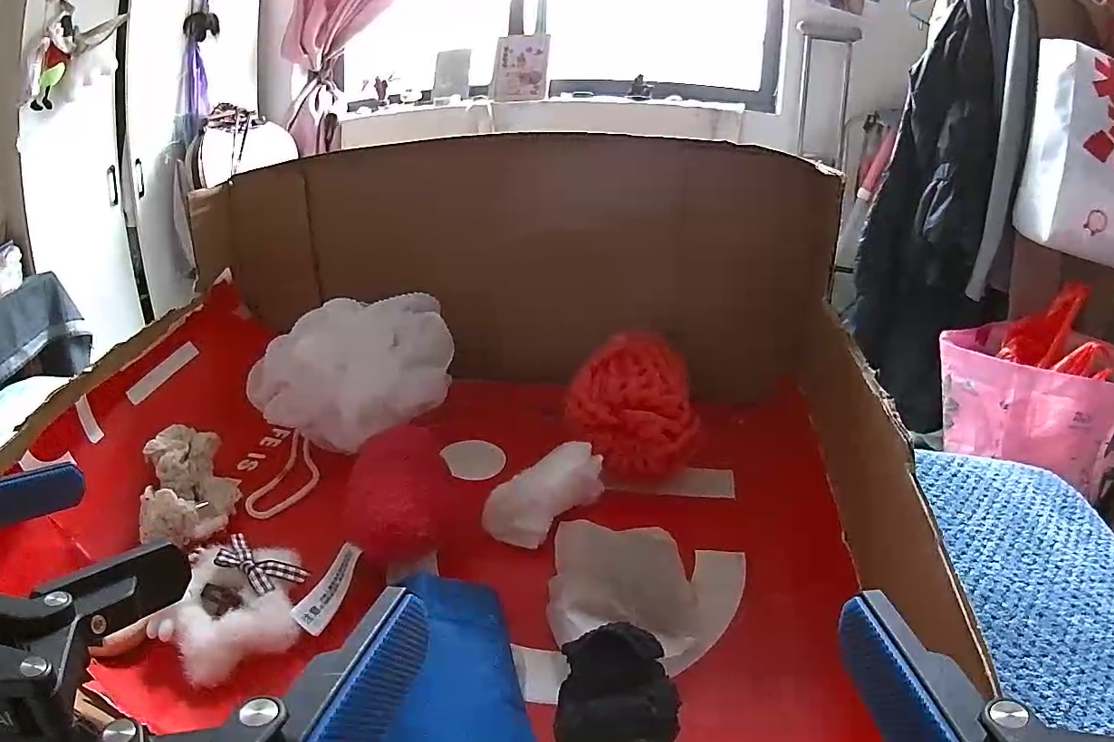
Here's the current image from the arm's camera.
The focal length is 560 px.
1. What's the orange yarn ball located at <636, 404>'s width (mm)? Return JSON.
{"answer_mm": 65}
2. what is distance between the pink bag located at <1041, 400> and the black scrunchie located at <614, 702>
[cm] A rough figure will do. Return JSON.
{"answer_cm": 73}
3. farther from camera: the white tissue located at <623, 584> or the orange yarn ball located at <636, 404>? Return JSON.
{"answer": "orange yarn ball"}
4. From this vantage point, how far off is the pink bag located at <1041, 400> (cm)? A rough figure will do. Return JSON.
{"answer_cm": 59}
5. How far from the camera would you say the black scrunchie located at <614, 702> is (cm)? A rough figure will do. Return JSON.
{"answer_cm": 13}
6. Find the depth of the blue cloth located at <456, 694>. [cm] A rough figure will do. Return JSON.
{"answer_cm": 14}
